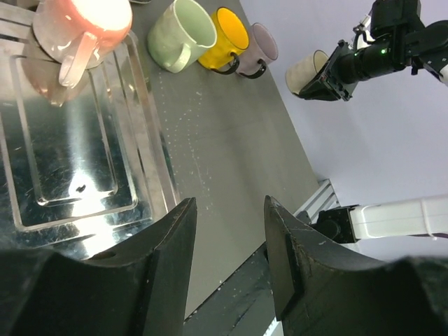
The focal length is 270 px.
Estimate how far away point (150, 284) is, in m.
0.068
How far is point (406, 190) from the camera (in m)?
0.703
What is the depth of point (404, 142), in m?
0.674
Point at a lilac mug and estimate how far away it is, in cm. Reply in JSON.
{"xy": [262, 52], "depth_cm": 56.9}
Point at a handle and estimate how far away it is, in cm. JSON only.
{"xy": [73, 66], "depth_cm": 30.3}
